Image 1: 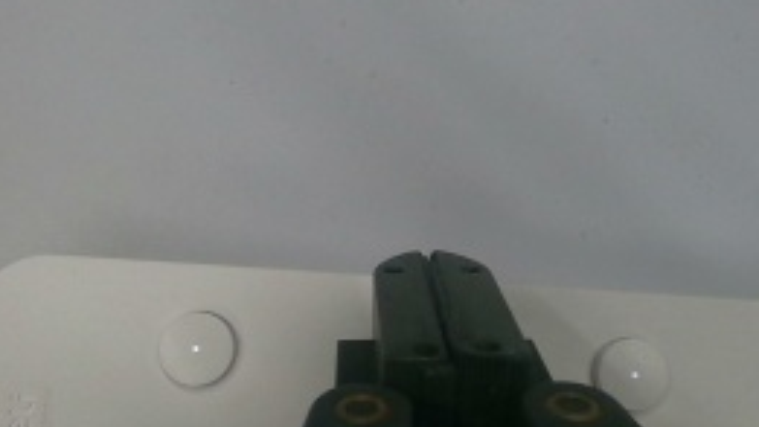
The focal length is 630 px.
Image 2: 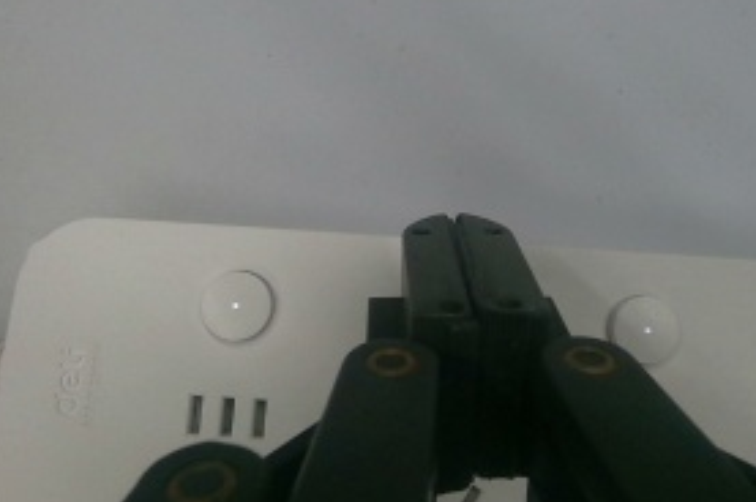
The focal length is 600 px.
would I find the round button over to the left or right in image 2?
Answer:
left
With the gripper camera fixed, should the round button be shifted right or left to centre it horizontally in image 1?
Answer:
right
